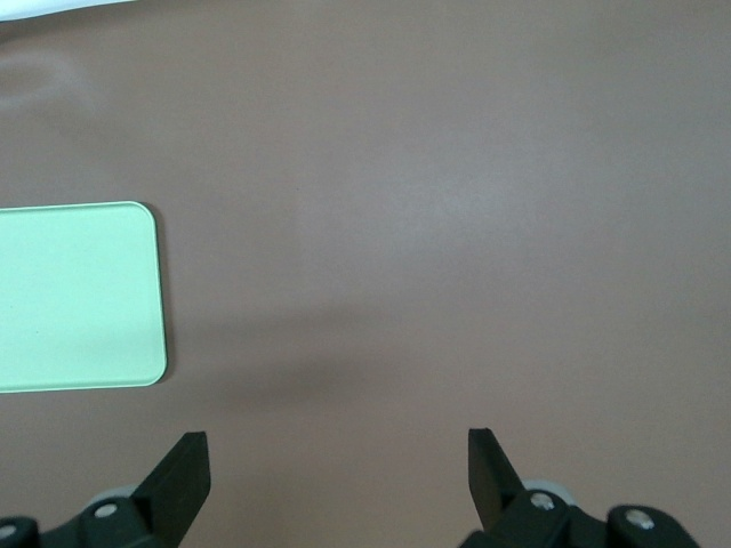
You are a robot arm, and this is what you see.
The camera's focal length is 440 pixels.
- Report the depth value at the surface at 149,155. Answer in cm. Just the number.
= 63
- From this vantage point, how far off is the surface at 337,238? Answer in cm. Just the number.
= 63
- Let me know the depth of the surface at 168,249. Answer in cm. Just the number.
= 63
- Report the depth value at the surface at 482,304. Answer in cm. Just the number.
= 63
- Please report the distance between the lens and the surface at 299,70. Answer in cm. Just the number.
= 61
- Estimate how far from the lens the surface at 250,271 is. Answer in cm. Just the number.
= 63
- The surface at 337,238 from the surface at 482,304, distance? Answer in cm. Just the number.
= 23
